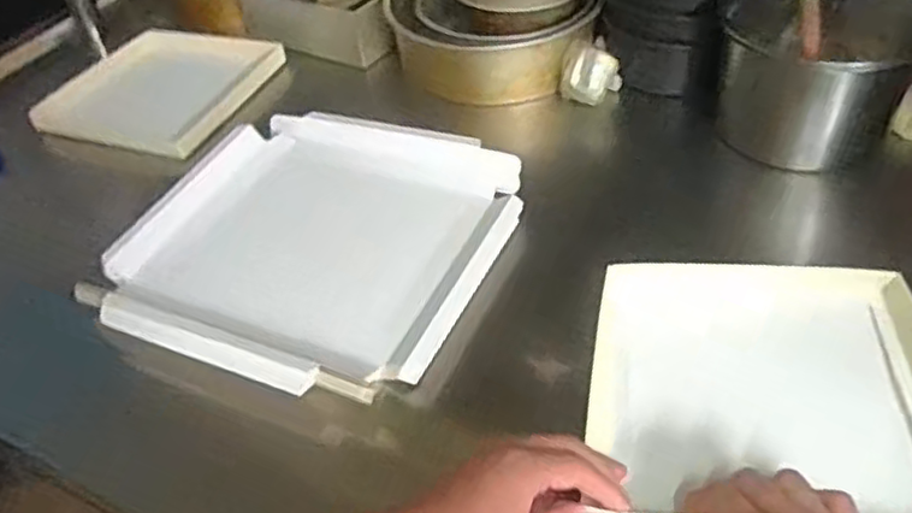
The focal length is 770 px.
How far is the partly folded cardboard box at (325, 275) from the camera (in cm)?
71.4
